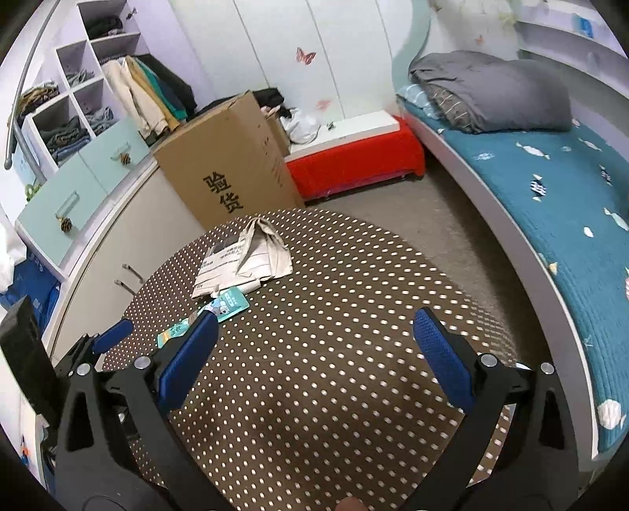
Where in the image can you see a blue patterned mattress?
[550,189]

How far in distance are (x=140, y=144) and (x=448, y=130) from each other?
1471mm

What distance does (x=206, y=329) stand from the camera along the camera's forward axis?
96 mm

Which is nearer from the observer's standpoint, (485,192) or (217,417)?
(217,417)

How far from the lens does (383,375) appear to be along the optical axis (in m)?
0.176

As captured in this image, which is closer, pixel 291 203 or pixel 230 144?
pixel 230 144

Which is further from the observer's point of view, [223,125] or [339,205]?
[339,205]

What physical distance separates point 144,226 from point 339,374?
94.0 cm

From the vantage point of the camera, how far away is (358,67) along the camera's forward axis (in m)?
1.203

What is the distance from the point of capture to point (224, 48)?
104.7 centimetres

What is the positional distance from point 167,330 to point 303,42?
155.2 centimetres

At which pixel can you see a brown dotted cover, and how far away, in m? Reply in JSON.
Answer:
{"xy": [354, 315], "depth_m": 0.224}

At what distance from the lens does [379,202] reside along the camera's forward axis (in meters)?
1.389

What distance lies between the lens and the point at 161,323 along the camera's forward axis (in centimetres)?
29.9

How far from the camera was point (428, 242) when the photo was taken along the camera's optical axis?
3.571 feet

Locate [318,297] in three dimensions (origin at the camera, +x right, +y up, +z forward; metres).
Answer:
(0.002, -0.058, 0.252)

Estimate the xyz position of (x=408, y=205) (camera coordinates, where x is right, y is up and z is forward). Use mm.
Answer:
(521, 210, 1298)

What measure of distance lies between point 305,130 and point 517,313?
4.657 ft

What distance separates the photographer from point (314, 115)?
4.729ft
